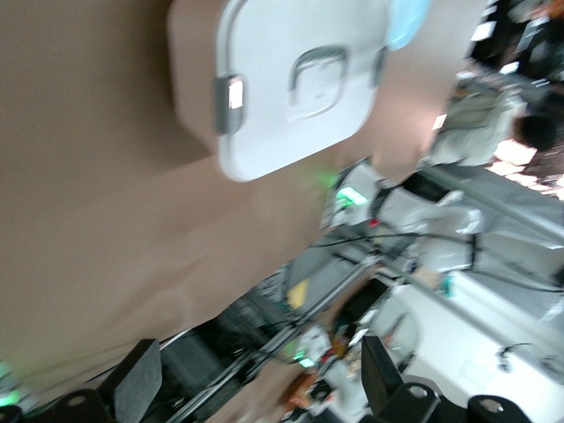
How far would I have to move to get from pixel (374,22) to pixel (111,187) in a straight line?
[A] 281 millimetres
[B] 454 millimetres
B
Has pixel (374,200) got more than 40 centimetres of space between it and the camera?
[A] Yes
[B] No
A
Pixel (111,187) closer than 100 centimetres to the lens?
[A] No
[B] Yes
B
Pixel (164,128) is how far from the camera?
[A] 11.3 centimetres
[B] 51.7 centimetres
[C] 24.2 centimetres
B
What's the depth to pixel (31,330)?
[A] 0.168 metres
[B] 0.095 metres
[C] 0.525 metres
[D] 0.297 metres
C
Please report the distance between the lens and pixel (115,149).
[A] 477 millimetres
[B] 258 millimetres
A
